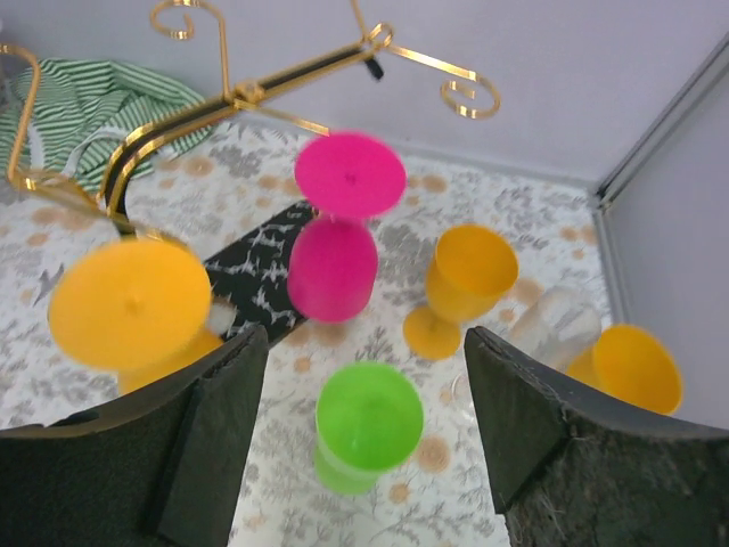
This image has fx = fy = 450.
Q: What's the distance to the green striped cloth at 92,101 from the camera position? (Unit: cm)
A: 65.9 centimetres
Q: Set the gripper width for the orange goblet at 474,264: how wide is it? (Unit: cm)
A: 6.7 centimetres
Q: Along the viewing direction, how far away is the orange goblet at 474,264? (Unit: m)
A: 0.461 metres
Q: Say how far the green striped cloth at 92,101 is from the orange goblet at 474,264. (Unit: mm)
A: 611 millimetres
